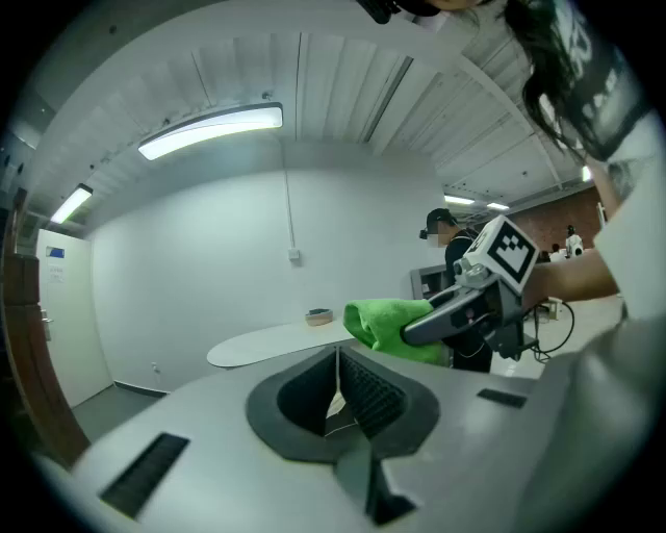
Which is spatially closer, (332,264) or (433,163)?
(332,264)

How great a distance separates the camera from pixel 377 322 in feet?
0.578

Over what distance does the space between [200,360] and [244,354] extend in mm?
921

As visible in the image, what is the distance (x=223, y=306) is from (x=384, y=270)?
5.000 feet

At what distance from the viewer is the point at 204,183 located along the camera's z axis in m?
1.226

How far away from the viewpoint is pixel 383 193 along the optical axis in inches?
61.51

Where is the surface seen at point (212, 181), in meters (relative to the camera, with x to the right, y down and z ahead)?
(-1.237, -0.872, 1.244)

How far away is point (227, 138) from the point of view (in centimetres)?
122.7

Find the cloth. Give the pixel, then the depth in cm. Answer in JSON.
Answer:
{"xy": [384, 325], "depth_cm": 17.6}

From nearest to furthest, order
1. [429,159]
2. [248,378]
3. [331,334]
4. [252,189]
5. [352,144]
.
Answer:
1. [248,378]
2. [331,334]
3. [252,189]
4. [352,144]
5. [429,159]

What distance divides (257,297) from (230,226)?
2.273 ft

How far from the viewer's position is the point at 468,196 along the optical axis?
274.0cm

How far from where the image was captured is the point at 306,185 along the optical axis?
1413 mm

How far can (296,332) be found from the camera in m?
1.043

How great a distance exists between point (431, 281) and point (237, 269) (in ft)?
6.018

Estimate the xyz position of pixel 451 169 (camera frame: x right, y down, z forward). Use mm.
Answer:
(1977, -1660, 2030)

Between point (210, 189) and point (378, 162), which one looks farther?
point (378, 162)

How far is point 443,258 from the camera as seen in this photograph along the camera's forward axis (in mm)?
1650
